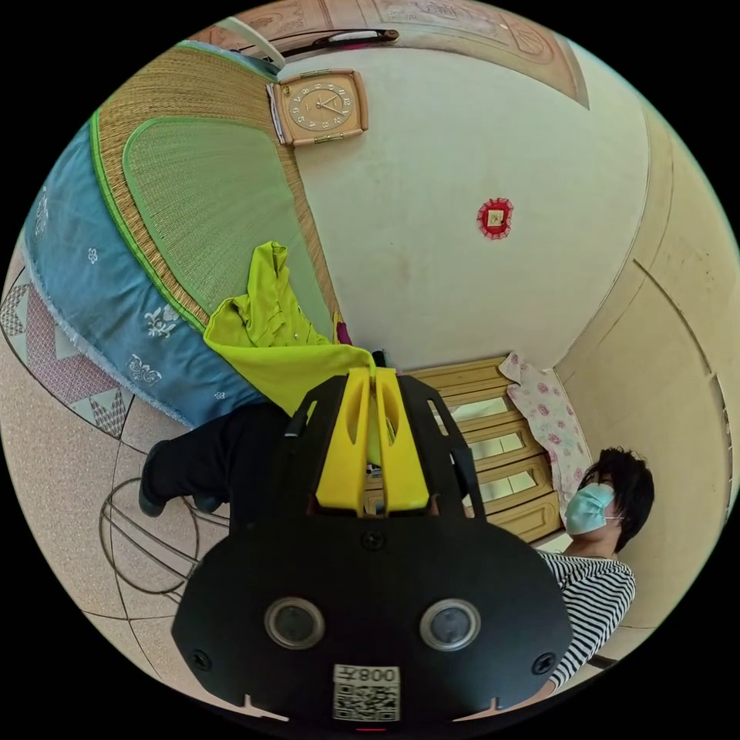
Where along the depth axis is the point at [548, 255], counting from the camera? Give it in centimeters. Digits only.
115.3

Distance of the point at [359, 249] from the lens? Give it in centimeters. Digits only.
116.4

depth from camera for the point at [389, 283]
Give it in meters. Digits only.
1.384

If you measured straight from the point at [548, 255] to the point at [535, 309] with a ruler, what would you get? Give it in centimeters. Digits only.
55.5

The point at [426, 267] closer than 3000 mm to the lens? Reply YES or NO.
YES

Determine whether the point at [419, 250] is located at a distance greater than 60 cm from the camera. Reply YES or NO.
YES

